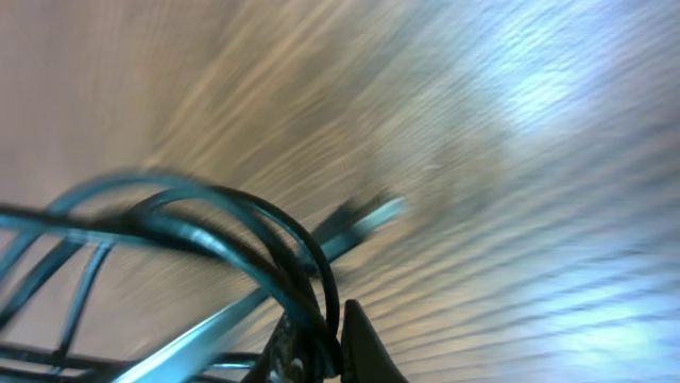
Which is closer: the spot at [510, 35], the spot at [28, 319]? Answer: spot at [510, 35]
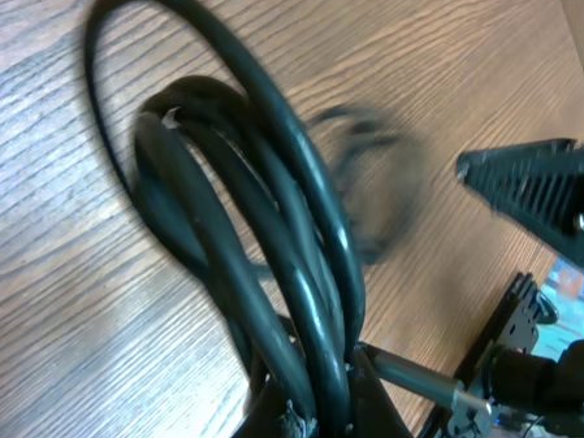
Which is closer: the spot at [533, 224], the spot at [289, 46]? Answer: spot at [533, 224]
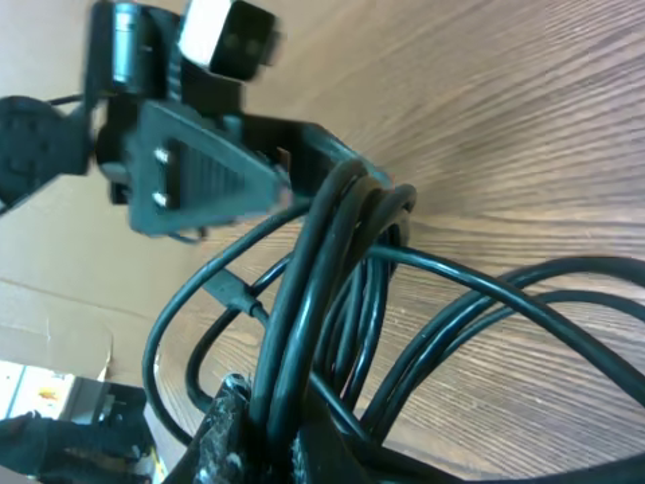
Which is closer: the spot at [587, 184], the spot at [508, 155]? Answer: spot at [587, 184]
